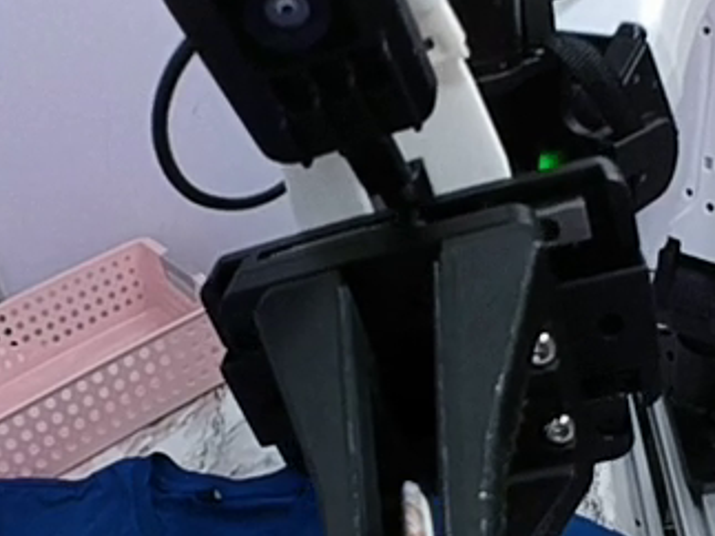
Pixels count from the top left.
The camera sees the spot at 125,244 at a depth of 81.9 cm.
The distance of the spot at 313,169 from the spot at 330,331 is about 4.9 cm.
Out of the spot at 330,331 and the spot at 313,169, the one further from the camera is the spot at 313,169.
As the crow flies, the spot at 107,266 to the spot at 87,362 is 10.2 cm.
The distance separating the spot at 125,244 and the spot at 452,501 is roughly 76.0 cm.
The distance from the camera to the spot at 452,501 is 11.3 cm.
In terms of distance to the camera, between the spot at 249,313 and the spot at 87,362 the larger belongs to the spot at 87,362.
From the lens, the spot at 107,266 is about 77.2 cm away.
